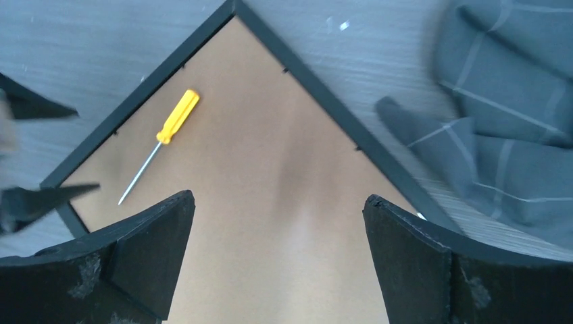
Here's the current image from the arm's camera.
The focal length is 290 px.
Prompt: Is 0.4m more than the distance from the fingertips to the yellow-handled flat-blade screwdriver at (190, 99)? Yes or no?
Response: yes

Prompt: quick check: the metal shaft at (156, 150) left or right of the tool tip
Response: left

